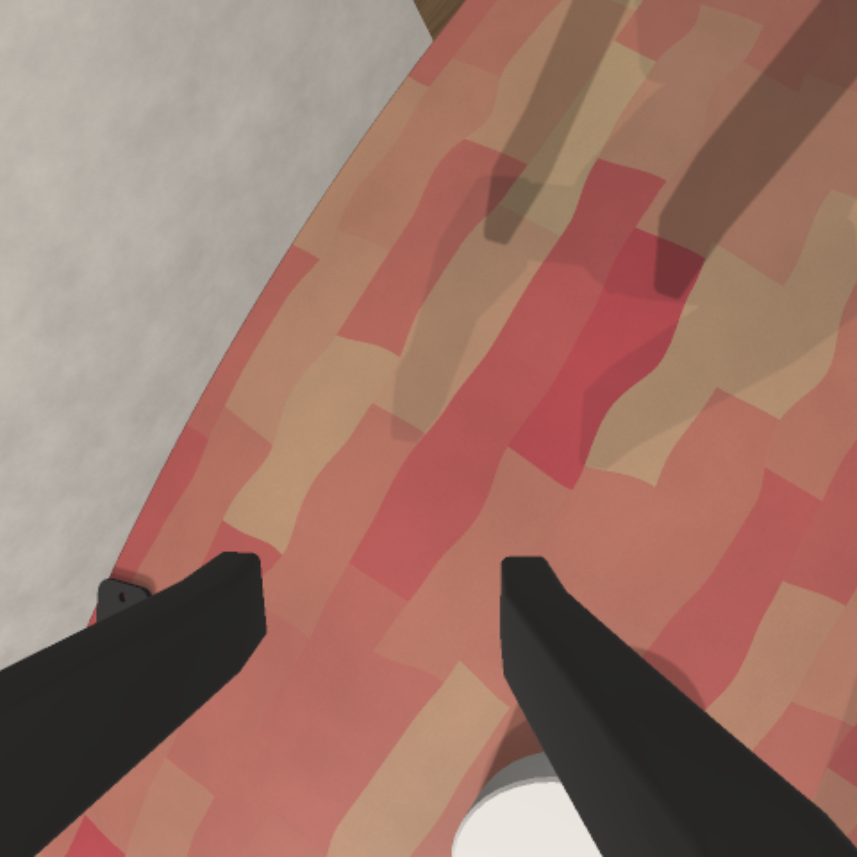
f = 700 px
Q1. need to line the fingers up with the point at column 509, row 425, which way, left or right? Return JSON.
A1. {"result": "right"}

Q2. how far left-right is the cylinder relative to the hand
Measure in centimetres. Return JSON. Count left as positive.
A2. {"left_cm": -3.3}

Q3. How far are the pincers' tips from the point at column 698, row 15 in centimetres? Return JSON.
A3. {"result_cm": 22.6}

